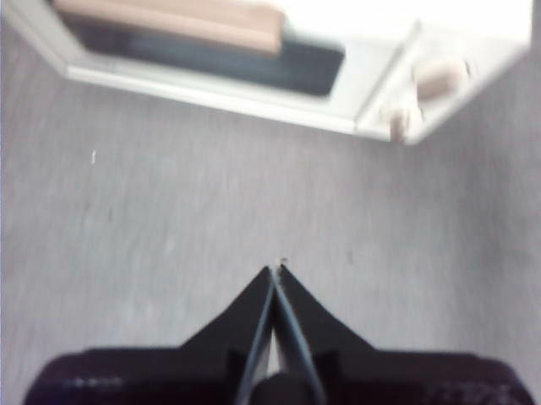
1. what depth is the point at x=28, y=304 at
367 millimeters
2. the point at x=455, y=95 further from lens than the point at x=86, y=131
no
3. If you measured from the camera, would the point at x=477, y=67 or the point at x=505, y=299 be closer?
the point at x=477, y=67
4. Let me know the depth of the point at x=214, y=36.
229 millimeters
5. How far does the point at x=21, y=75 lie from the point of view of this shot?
405 millimeters
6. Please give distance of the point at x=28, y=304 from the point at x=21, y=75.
238 millimeters
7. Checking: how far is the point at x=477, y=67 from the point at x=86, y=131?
363 millimeters
